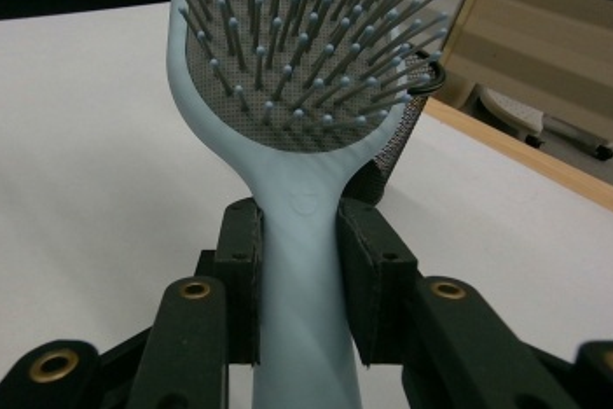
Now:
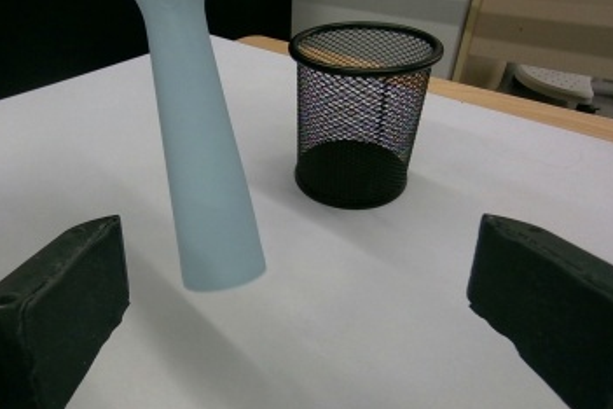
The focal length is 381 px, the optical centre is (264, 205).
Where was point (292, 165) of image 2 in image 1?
hidden
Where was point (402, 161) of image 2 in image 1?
[381, 171]
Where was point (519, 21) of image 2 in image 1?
[495, 48]
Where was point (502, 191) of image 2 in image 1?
[466, 216]
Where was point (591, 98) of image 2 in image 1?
[539, 132]
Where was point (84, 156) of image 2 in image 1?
[61, 108]
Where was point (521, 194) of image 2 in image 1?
[482, 222]
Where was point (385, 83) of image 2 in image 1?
hidden
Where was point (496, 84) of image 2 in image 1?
[462, 103]
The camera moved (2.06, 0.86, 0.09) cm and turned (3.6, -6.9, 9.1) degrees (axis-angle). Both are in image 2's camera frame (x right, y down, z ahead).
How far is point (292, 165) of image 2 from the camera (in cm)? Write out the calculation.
Match in image 1: hidden, so can't triangulate
Depth ≈ 30.7 cm
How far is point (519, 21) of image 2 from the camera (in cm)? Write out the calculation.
Match in image 1: (495, 48)
Lens distortion: small
Corrected for the turn = (495, 48) rotated by (-3.6, 6.9, -9.1) degrees = (527, 24)
Shift in x = 527 - 519 = 8 px, too small to triangulate
Depth ≈ 116.7 cm
